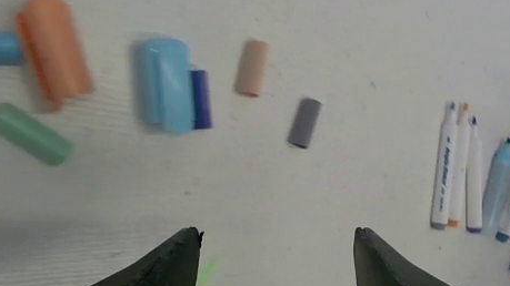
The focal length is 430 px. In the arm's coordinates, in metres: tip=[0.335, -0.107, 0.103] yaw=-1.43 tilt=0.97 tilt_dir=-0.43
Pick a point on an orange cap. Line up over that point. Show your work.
Orange cap: pixel (49, 40)
Going straight down, the gripper lands at: (169, 196)
Error right in the picture ≈ -0.056 m
Error up in the picture ≈ 0.069 m
Picture right, in the arm's axes = (cos(yaw), sin(yaw)) = (cos(-1.43), sin(-1.43)) = (0.140, -0.990)
Picture up, in the arm's axes = (-sin(yaw), cos(yaw)) = (0.990, 0.140)
Move = error right × picture right + error up × picture up = -0.056 × (0.140, -0.990) + 0.069 × (0.990, 0.140) = (0.060, 0.065) m
New position = tip + move = (0.335, -0.107) + (0.060, 0.065) = (0.395, -0.042) m
Length of the move = √(0.060² + 0.065²) = 0.088 m
Already lined up (within 0.02 m)? 0.088 ≥ 0.02, so no
